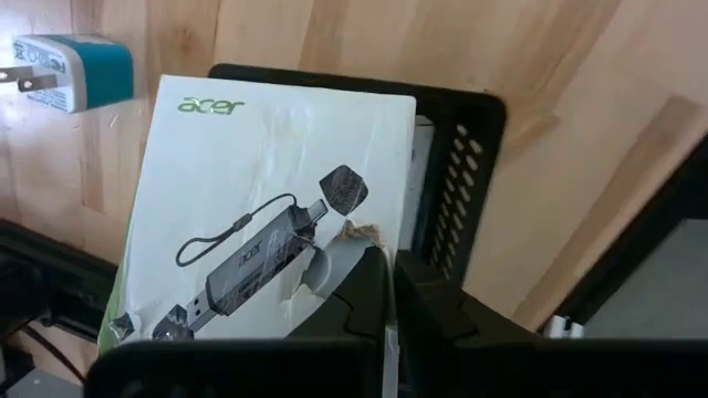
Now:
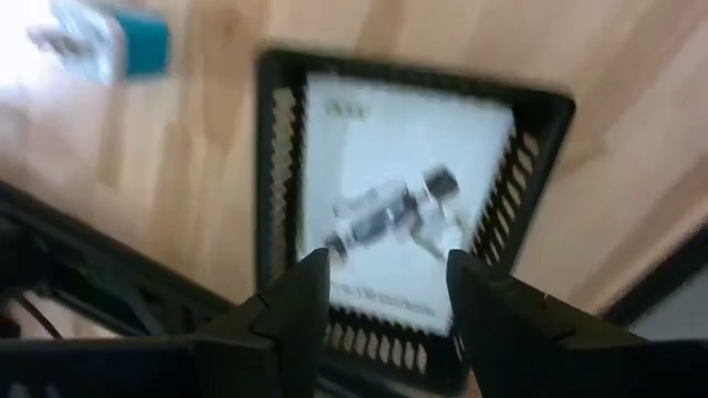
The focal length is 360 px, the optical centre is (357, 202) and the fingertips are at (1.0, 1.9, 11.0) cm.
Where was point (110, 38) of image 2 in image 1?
[69, 69]
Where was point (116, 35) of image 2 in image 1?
[76, 66]
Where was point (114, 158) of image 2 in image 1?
[96, 182]
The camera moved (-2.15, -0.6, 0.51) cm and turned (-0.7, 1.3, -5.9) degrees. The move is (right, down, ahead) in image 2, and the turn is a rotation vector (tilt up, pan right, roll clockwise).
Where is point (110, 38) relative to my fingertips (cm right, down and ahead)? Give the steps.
Match in image 1: (69, 69)
Lens distortion: small
Corrected for the turn = (69, 69) rotated by (0.7, -1.3, 5.9) degrees = (70, 31)
Shift in x = 70 - 110 = -40 px
Pixels from centre = 70 - 357 = -287 px
Depth = (focal length × move right - pixels from centre × move ahead) / shift = (360 × (-2.15) - (-287) × 0.51) / (-40) = (-774 - (-146.37)) / (-40) = -627.63 / (-40) = 15.7 cm
Right of the camera ≈ -11.0 cm
Down from the camera ≈ -7.3 cm
Offset = (right, down, depth) - fingertips = (-11.0, -7.3, 15.7) - (1.0, 1.9, 11.0) = (-12.0, -9.2, 4.7) cm
Between the fingers? no
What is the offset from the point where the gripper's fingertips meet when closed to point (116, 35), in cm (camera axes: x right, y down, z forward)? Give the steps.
Match in image 1: (76, 66)
Lens distortion: small
Corrected for the turn = (76, 66) rotated by (0.7, -1.3, 5.9) degrees = (77, 29)
Shift in x = 77 - 116 = -39 px
Pixels from centre = 77 - 357 = -280 px
Depth = (focal length × move right - pixels from centre × move ahead) / shift = (360 × (-2.15) - (-280) × 0.51) / (-39) = (-774 - (-142.8)) / (-39) = -631.2 / (-39) = 16.2 cm
Right of the camera ≈ -11.0 cm
Down from the camera ≈ -7.6 cm
Offset = (right, down, depth) - fingertips = (-11.0, -7.6, 16.2) - (1.0, 1.9, 11.0) = (-12.0, -9.5, 5.2) cm
Between the fingers? no
